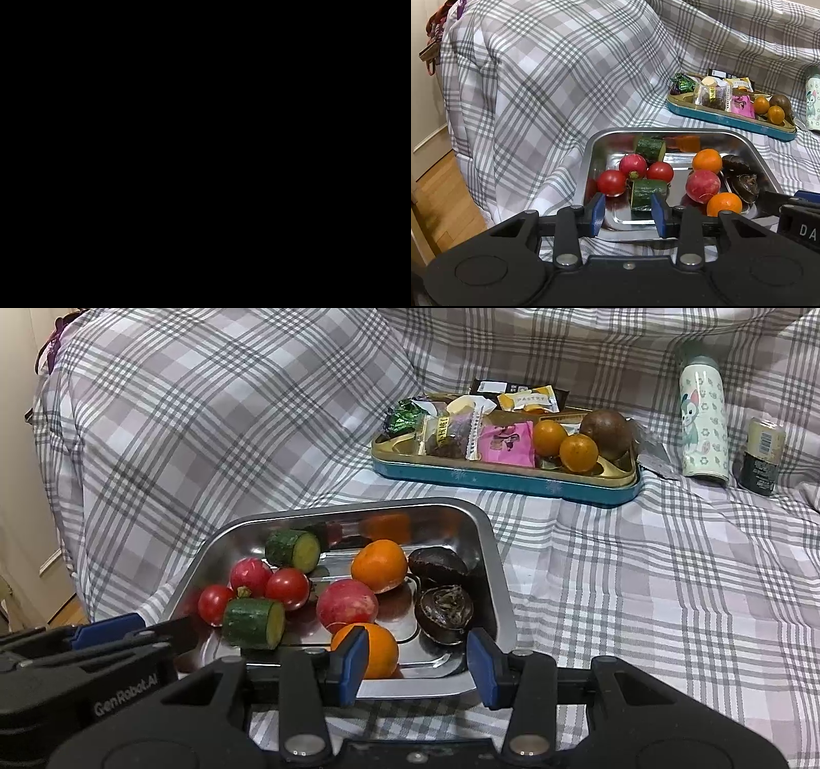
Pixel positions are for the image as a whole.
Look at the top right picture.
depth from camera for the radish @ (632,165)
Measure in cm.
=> 25.2 cm
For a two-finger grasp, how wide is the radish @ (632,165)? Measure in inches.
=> 1.4 in
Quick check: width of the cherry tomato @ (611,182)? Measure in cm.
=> 3.4 cm
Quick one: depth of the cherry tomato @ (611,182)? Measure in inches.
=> 9.4 in
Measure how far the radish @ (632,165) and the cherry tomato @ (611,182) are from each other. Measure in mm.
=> 33 mm
